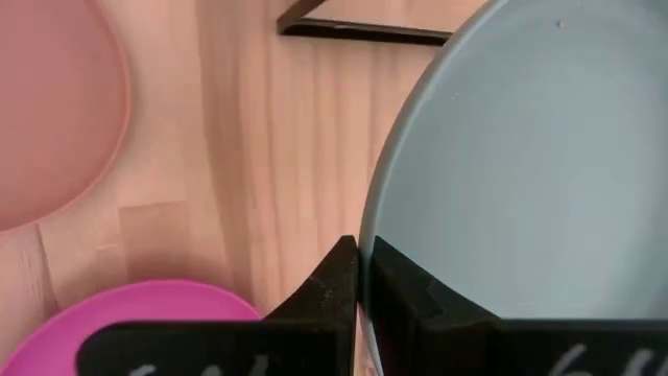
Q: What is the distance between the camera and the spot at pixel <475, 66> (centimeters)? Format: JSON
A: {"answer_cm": 10.6}
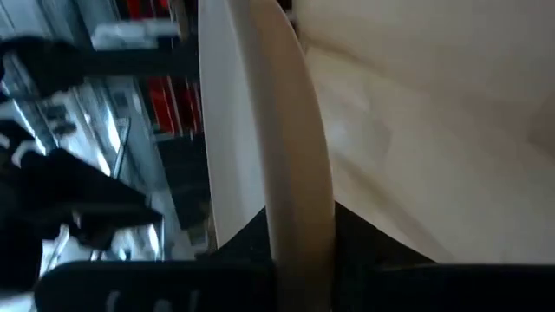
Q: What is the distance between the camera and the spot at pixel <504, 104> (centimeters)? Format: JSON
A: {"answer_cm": 16.5}
